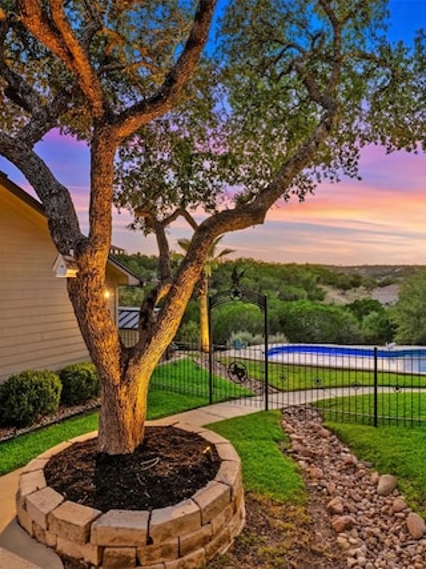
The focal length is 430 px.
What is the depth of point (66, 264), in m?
4.39
